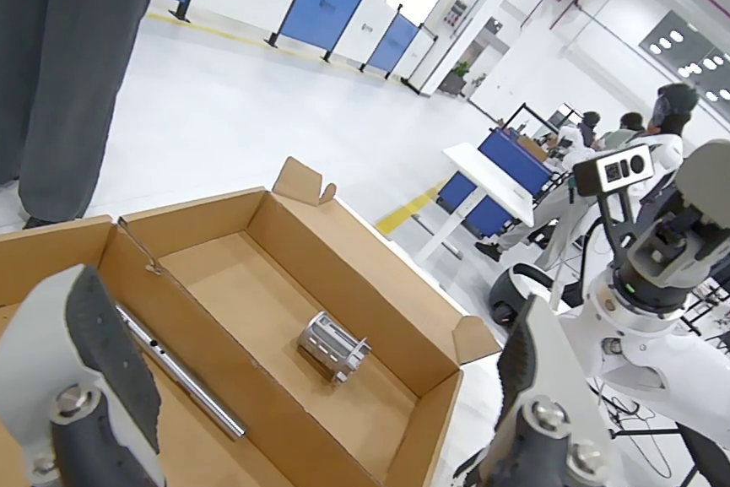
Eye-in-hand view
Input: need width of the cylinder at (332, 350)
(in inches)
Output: 1.7 in
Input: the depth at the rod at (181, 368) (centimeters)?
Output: 31.9 cm
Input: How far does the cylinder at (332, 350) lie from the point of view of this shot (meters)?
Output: 0.396 m
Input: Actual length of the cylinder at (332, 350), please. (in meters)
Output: 0.066 m
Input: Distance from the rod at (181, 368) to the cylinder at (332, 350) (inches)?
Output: 5.7 in
